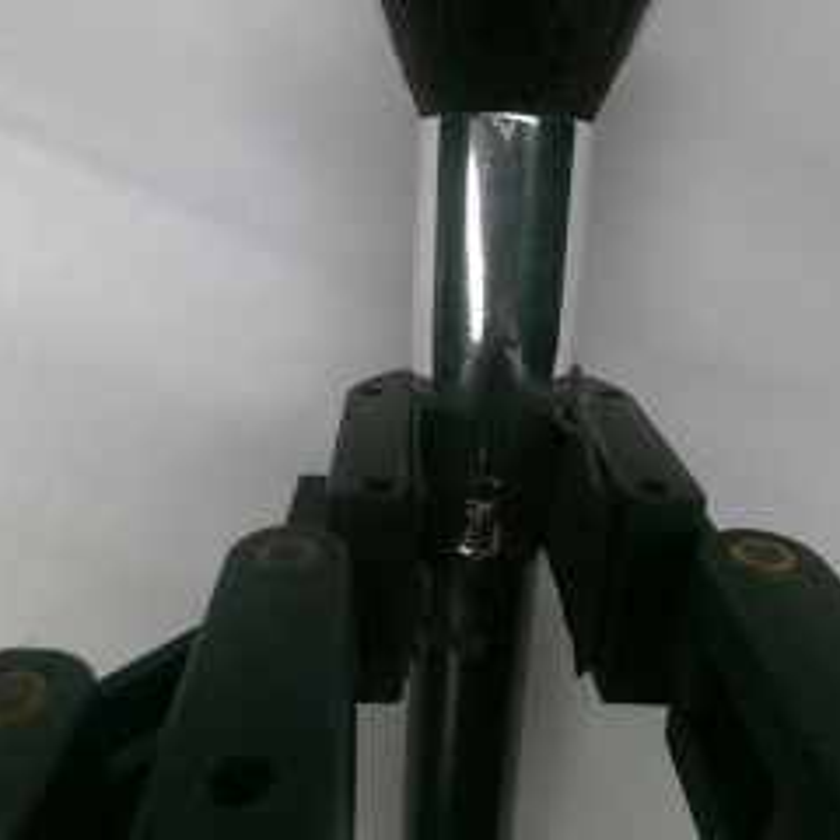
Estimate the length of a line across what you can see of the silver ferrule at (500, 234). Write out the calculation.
Real size ≈ 2.8 cm
Edge pixels: (494, 391), (506, 115)
Size in the image = √((506 − 494)² + (391 − 115)²) = 276 px
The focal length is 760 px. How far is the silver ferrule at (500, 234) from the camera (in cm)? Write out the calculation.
Depth = focal length × real size ÷ size in the image = 760 × 2.8 ÷ 276 = 7.7 cm
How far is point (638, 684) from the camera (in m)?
0.08
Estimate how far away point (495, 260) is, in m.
0.08
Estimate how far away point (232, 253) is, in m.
0.12
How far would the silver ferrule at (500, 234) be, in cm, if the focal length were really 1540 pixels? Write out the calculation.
Depth = focal length × real size ÷ size in the image = 1540 × 2.8 ÷ 276 = 15.6 cm
